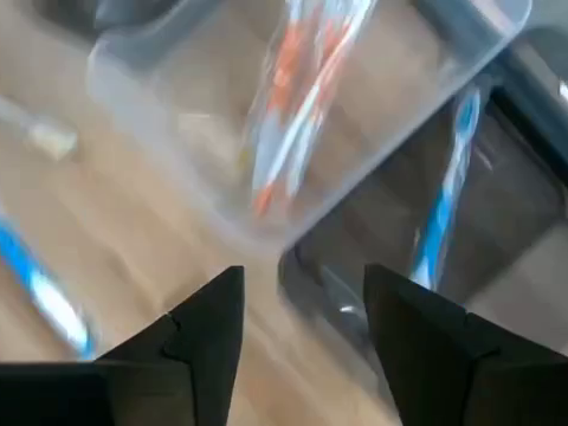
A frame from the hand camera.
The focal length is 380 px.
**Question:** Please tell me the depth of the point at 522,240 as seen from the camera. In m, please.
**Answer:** 0.272

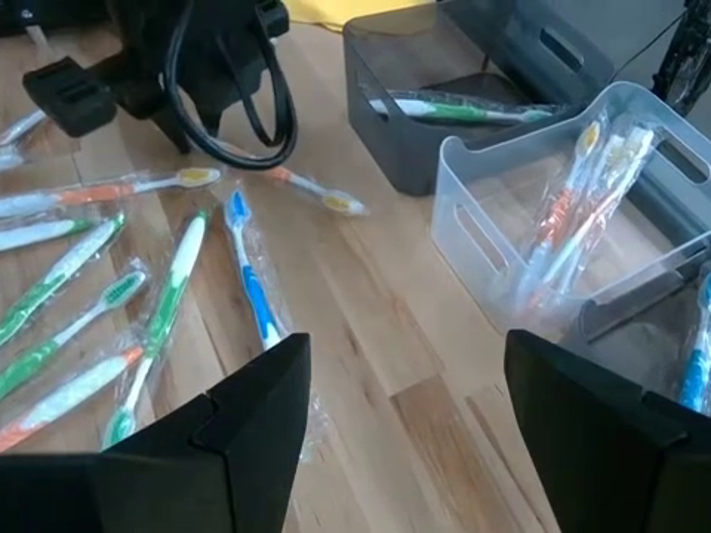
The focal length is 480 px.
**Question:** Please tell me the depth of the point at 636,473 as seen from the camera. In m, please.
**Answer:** 0.062

